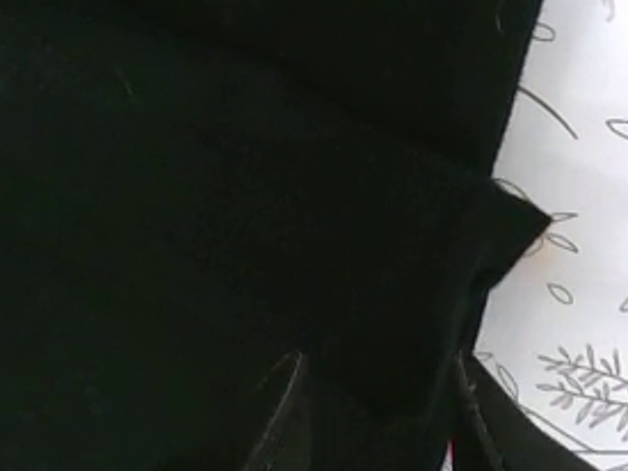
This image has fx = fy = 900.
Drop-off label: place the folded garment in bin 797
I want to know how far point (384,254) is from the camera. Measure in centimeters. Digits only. 18.0
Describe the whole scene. A large piece of very dark fabric fills most of the view, with a pointed corner sticking out over its right edge. Beneath it on the right is a white surface printed with grey line drawings of leaves and stems. Two dark shapes with light edges, probably the gripper's fingers, come in from the bottom.
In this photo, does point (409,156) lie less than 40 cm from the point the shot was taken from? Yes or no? yes
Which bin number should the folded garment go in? Bin 797
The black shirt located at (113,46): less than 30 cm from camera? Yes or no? yes
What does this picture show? A close view of dark fabric lying on a white surface with a leafy line pattern.
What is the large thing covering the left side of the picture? Dark, nearly black fabric
